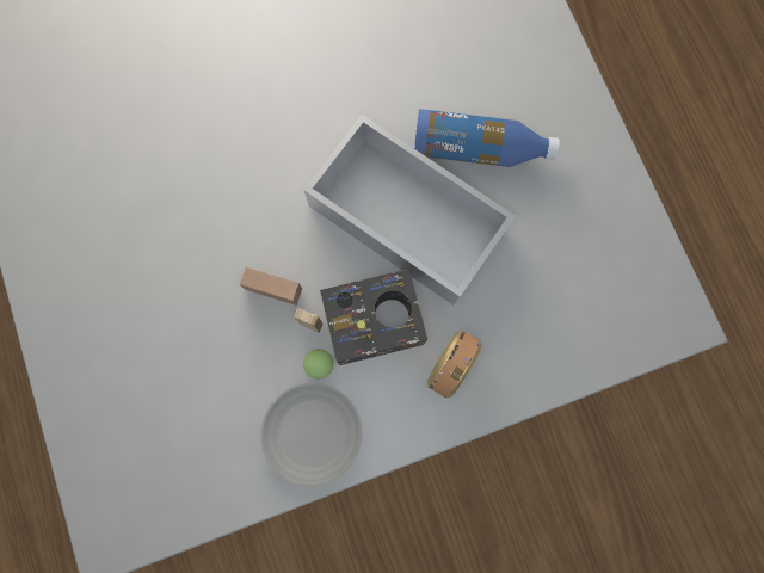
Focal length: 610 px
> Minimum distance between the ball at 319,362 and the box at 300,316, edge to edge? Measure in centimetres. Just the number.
2
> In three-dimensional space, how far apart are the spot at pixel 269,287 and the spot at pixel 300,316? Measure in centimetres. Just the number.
7
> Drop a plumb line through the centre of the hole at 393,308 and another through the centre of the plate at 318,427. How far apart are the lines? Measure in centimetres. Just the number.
19
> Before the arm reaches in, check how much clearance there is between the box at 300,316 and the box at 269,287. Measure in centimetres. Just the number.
2
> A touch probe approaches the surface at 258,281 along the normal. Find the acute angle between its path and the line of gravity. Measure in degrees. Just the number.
0
